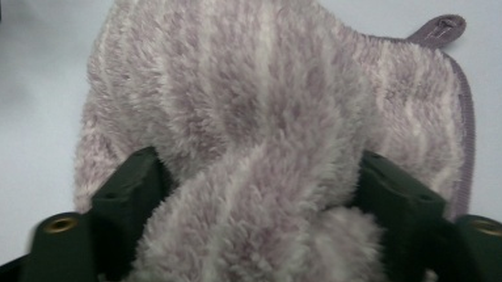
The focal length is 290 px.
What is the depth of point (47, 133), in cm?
13.4
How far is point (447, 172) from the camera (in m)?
0.092
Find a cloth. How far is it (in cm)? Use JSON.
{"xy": [239, 83], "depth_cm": 7.8}
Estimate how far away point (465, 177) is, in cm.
10.0
